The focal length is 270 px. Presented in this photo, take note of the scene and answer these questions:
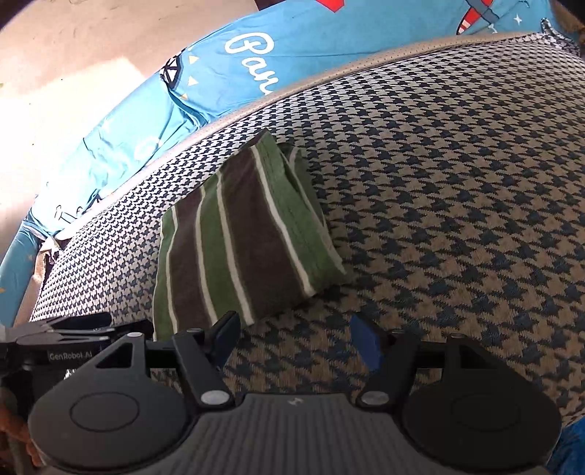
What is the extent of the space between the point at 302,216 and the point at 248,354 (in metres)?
0.108

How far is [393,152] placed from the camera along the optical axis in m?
0.236

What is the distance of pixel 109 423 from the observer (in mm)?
39

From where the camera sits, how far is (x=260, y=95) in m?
0.454

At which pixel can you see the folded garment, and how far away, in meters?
[241,238], 0.214 meters

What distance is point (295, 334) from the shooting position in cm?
17.9

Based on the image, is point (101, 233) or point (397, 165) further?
point (101, 233)

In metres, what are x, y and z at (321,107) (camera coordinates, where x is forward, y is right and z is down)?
(0.339, 0.038, -0.202)

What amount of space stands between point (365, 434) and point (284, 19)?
0.562m

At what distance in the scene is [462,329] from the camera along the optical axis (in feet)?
0.434

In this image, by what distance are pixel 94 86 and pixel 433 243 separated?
1285 mm

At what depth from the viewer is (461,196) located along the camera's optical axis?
179 millimetres

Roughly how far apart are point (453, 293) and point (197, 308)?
0.186 meters

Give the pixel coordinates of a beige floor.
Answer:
(73, 55)

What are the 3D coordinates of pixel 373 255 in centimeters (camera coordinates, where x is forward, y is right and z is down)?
(18.8, 5.6, 0.1)

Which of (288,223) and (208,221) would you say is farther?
(208,221)

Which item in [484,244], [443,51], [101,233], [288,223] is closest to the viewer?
[484,244]

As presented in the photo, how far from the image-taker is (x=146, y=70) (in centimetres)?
88.5

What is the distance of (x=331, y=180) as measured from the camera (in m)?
0.249
